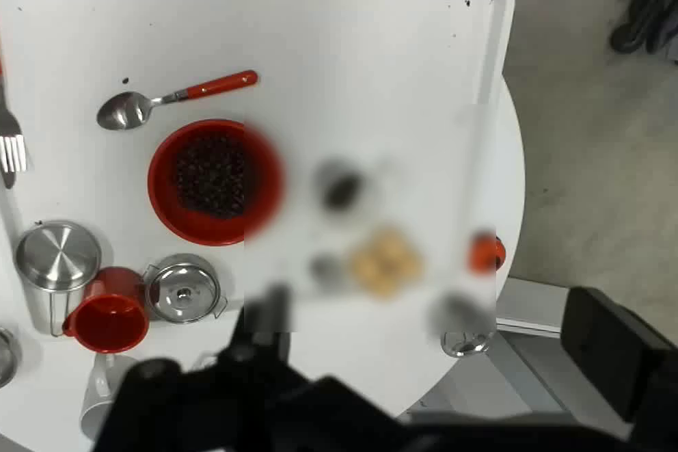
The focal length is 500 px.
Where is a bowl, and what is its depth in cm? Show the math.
Position in the image: (163, 174)
Opposite edges: (161, 221), (266, 142)
Apparent size = √((266 - 161)² + (221 - 142)²) = 131 px
Real size ≈ 16.4 cm
Depth = focal length · real size / apparent size = 500 · 16.4 / 131 = 62.6 cm
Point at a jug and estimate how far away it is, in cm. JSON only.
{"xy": [342, 189], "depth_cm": 71.4}
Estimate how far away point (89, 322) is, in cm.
65.5
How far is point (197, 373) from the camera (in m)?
0.115
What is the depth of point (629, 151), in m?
1.725
